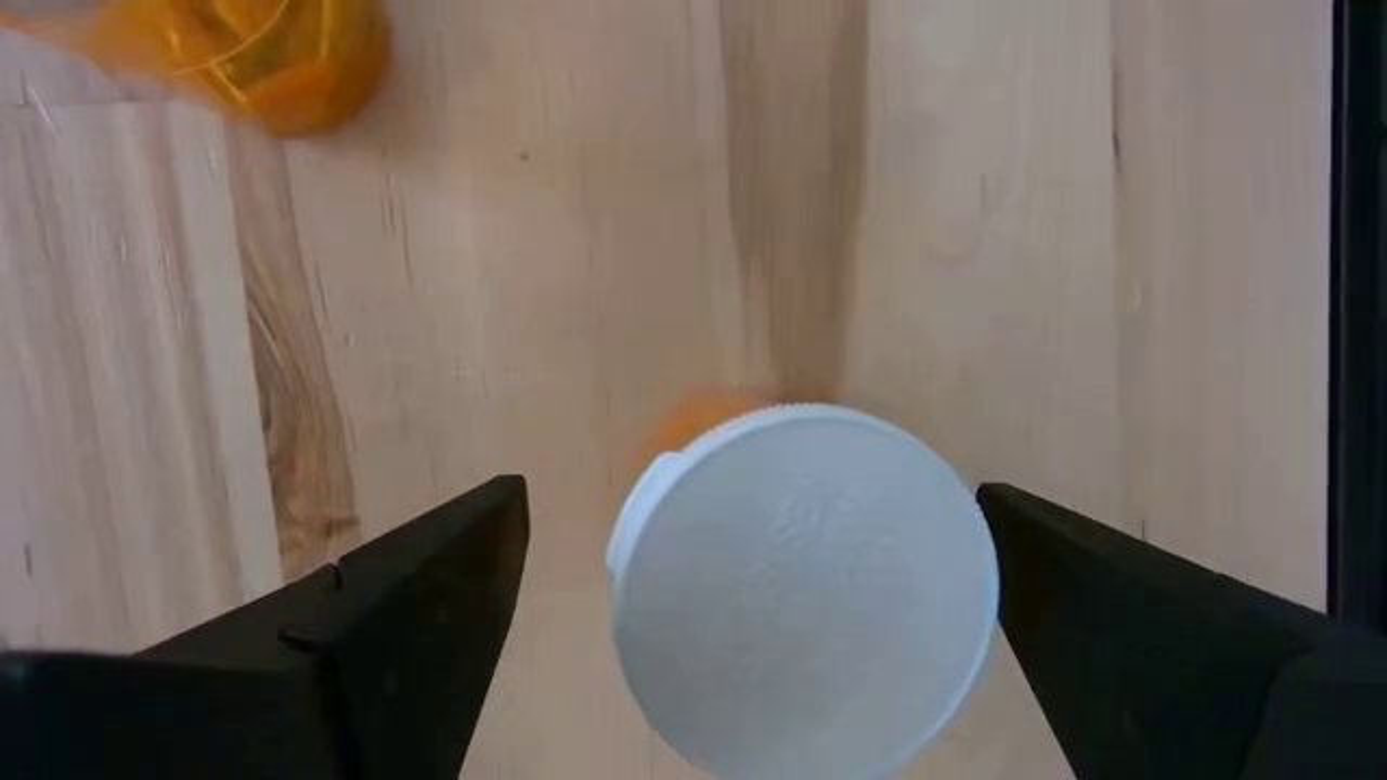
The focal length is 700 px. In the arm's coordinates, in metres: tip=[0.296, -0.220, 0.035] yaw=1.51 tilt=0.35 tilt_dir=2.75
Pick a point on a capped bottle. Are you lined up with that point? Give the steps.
Capped bottle: at (802, 583)
Going straight down, the gripper lands at: (763, 518)
Error right in the image ≈ -0.002 m
Error up in the image ≈ -0.002 m
Image right, in the arm's axes = (cos(yaw), sin(yaw)) = (cos(1.51), sin(1.51)) = (0.061, 0.998)
Image up, in the arm's axes = (-sin(yaw), cos(yaw)) = (-0.998, 0.061)
Move = error right × image right + error up × image up = -0.002 × (0.061, 0.998) + (-0.002) × (-0.998, 0.061) = (0.002, -0.002) m
Goal = tip + move = (0.296, -0.220) + (0.002, -0.002) = (0.298, -0.222) m
Length of the move = √(0.002² + (-0.002)²) = 0.003 m
Lined up (within 0.02 m)? 0.003 < 0.02, so yes
